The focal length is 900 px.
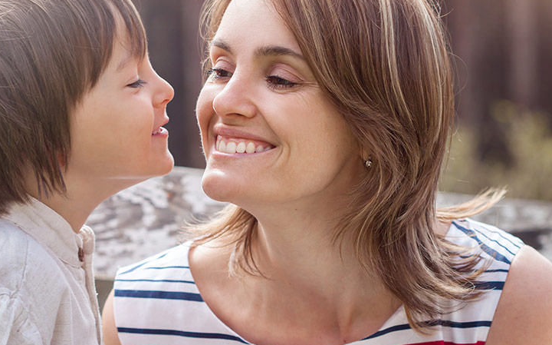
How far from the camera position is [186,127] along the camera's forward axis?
404cm

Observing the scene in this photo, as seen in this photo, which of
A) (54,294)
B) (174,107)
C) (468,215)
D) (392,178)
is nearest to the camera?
(54,294)

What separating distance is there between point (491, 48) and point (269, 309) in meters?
3.52

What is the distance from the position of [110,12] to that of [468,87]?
141 inches

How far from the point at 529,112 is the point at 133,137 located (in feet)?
12.4

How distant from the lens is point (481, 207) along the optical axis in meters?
2.02

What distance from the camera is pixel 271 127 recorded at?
1.56 m

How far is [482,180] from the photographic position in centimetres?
438

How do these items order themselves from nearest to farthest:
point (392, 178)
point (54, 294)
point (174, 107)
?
point (54, 294), point (392, 178), point (174, 107)

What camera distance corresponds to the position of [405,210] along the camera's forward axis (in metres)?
1.74

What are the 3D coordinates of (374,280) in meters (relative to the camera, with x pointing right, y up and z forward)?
(0.20, -0.22, 1.79)

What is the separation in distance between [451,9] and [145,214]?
3045 mm

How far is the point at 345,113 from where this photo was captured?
1.62 m

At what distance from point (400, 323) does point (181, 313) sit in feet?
1.47

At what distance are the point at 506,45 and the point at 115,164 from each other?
3.85 m

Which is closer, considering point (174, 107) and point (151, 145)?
point (151, 145)

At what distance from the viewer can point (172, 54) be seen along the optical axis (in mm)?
4047

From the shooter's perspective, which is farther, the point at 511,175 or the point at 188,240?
the point at 511,175

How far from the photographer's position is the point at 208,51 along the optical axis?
1.94 metres

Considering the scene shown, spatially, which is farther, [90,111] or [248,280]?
[248,280]

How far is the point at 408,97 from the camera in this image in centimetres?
168

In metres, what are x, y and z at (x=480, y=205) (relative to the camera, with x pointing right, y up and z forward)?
(0.46, -0.08, 2.05)

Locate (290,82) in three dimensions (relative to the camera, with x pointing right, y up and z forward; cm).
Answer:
(3, 16, 160)
